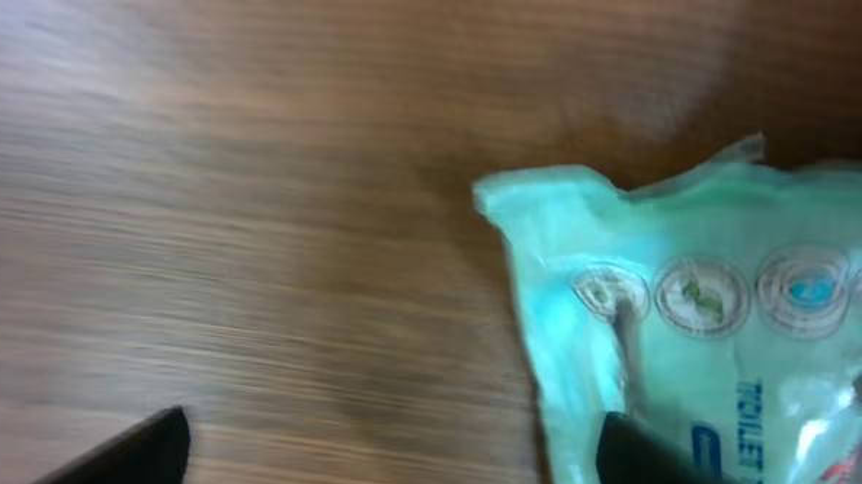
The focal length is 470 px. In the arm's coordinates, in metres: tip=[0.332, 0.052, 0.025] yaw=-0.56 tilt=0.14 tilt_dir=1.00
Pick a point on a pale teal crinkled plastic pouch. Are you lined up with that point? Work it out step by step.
Pale teal crinkled plastic pouch: at (721, 247)
Going straight down, the gripper lands at: (392, 347)
Error right in the image ~ 0.068 m
Error up in the image ~ 0.035 m
Image right, in the arm's axes = (cos(yaw), sin(yaw)) = (cos(-0.56), sin(-0.56)) = (0.847, -0.531)
Image up, in the arm's axes = (-sin(yaw), cos(yaw)) = (0.531, 0.847)
Move = error right * image right + error up * image up = 0.068 * (0.847, -0.531) + 0.035 * (0.531, 0.847) = (0.076, -0.006) m
Goal = tip + move = (0.332, 0.052) + (0.076, -0.006) = (0.408, 0.046) m
Length of the move = sqrt(0.076**2 + (-0.006)**2) = 0.076 m
Lined up (within 0.02 m)? 0.076 >= 0.02, so no
